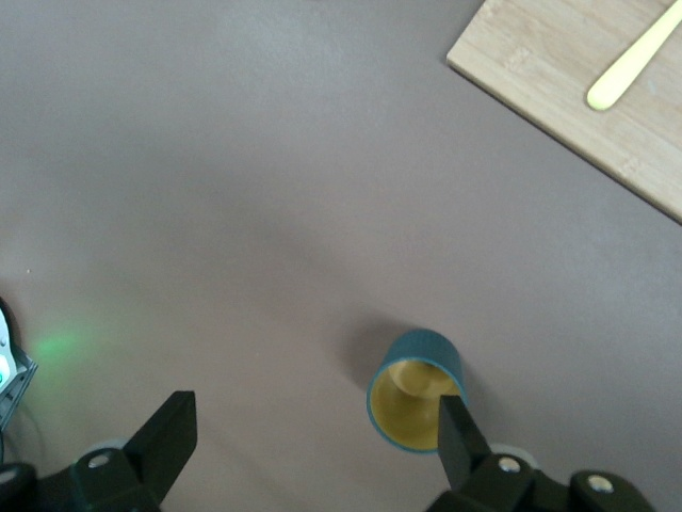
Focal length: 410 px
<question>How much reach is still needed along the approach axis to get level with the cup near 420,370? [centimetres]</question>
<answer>25.8</answer>
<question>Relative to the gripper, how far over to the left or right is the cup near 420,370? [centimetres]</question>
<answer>right by 8.8</answer>
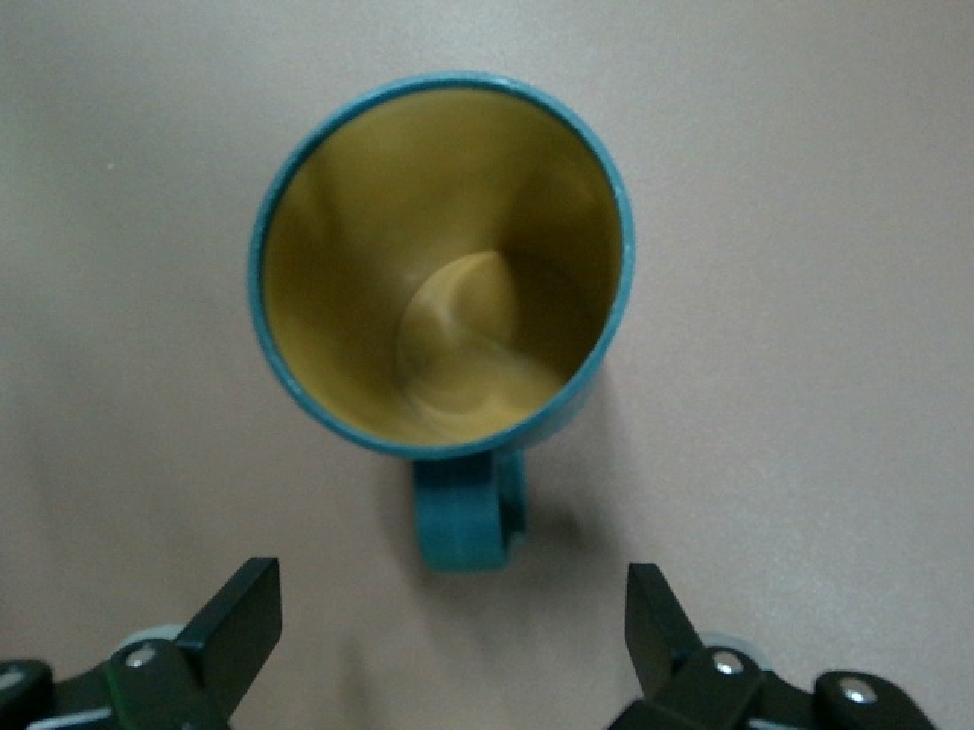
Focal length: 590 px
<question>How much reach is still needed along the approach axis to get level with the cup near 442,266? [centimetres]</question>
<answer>5.9</answer>
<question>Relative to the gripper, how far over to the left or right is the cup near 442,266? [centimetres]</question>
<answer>left by 0.8</answer>
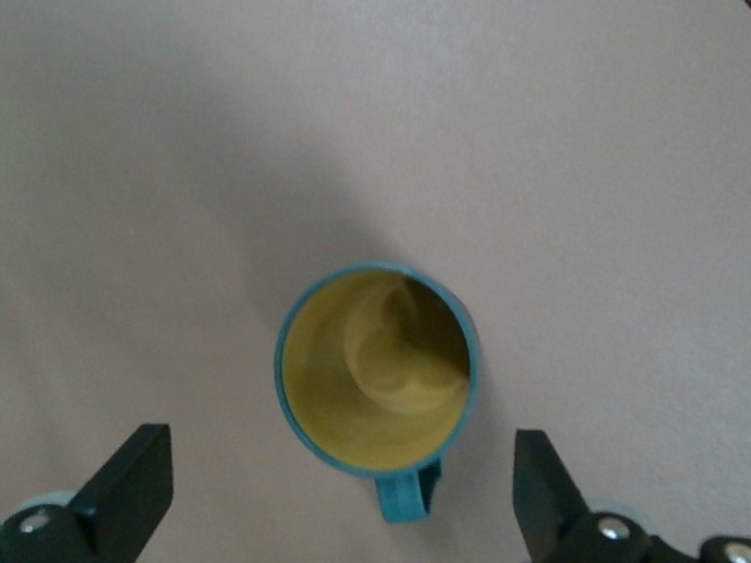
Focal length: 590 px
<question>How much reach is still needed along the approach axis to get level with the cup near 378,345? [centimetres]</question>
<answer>15.8</answer>
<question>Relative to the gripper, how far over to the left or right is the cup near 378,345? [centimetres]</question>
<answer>right by 0.9</answer>
